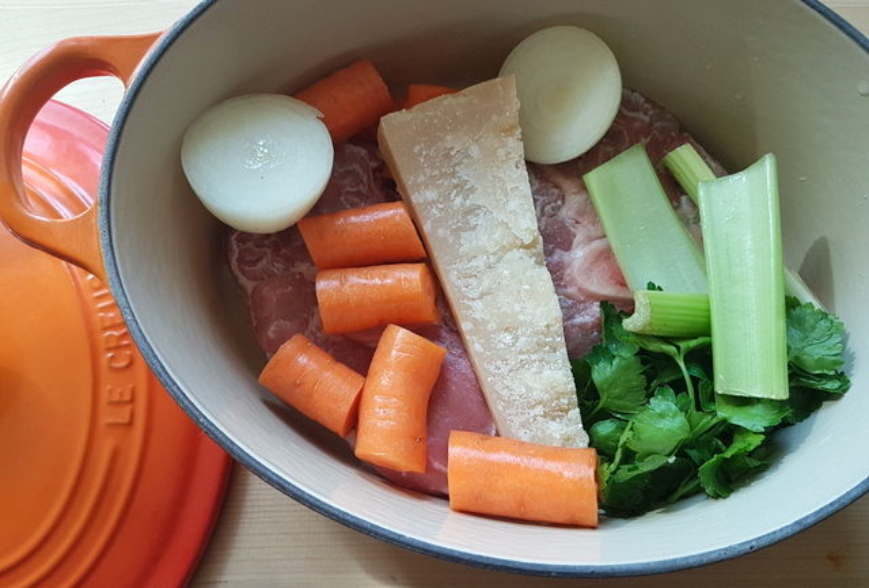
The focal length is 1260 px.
<question>Quick sanity check: the cheese rind wedge more than 1 metre out from the camera? (Y/N)</question>
<answer>N</answer>
<question>Distance of the orange carrot piece at 522,480 from the lens? [metres]</question>
<answer>0.540</answer>
<question>Give the depth of the cut celery piece at 746,283 relative to the camera. [metres]</question>
<answer>0.561</answer>
<question>what is distance of pixel 693,467 to the camera
[metres]</question>
<answer>0.553</answer>
<question>What's the camera depth reading for pixel 816,197? [metres]</question>
<answer>0.589</answer>
<question>How much is the distance from the cut celery piece at 746,283 to the cheese rind wedge at 488,253? [metres]</question>
<answer>0.117</answer>
<question>So how far away from us is the halved white onion at 258,160 in this picture? [metres]</question>
<answer>0.564</answer>
<question>Find the distance between the pink raw meat at 562,249 and the camera. [metres]</question>
<answer>0.610</answer>
